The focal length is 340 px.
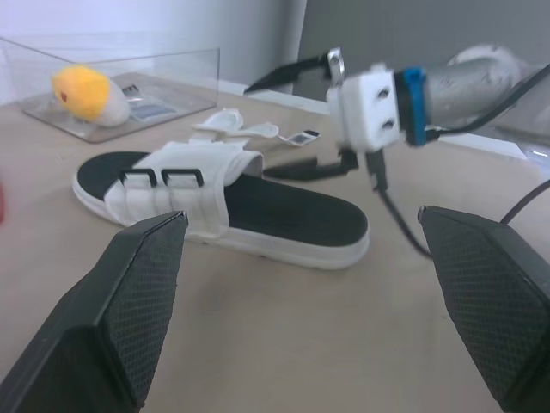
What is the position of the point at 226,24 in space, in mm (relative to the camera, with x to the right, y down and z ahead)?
(-131, -472, 868)

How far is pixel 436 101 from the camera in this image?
10.23 inches

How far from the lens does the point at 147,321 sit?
0.07m

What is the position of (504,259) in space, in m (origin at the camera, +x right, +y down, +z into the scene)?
(0.045, 0.010, 0.067)

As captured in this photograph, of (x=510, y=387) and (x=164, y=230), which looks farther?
(x=164, y=230)

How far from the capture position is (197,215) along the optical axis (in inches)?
10.19

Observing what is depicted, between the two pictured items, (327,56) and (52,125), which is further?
(52,125)

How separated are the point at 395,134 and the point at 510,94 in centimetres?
10.3

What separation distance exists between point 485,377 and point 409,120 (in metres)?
0.23

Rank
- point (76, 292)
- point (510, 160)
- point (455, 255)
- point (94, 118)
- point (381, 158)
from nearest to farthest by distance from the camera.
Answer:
point (76, 292), point (455, 255), point (381, 158), point (94, 118), point (510, 160)

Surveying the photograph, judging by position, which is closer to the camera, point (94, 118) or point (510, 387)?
point (510, 387)

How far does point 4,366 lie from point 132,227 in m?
0.17

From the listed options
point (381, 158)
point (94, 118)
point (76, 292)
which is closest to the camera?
point (76, 292)

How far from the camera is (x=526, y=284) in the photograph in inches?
2.40

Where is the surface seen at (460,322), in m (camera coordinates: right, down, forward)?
(0.045, 0.028, 0.082)

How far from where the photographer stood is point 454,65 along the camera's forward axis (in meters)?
0.26

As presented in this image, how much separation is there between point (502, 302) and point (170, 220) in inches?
3.14

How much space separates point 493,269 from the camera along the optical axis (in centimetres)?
6.9

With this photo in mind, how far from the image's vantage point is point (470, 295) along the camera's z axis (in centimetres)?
7.6

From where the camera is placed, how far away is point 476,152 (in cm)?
57.2

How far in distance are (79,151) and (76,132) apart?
2.3 cm

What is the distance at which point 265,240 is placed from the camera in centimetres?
25.9

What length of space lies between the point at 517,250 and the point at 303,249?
192 millimetres
